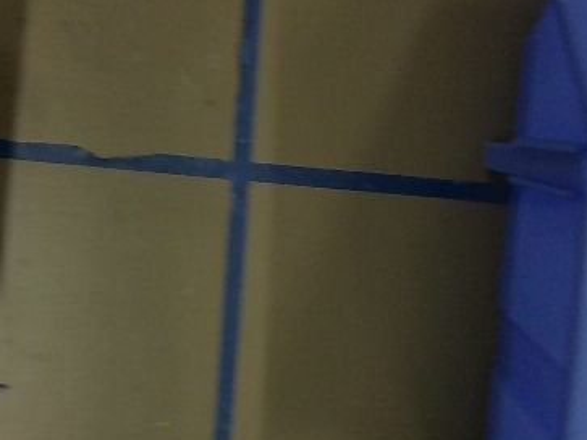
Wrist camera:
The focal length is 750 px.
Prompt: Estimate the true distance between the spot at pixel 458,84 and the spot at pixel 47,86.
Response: Roughly 21.1 cm in a straight line.

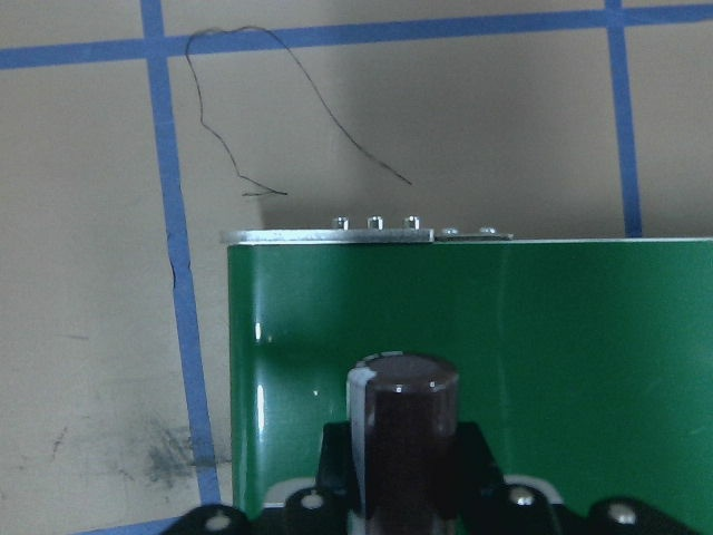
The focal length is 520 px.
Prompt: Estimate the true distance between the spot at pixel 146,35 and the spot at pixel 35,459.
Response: Roughly 21.9 cm in a straight line.

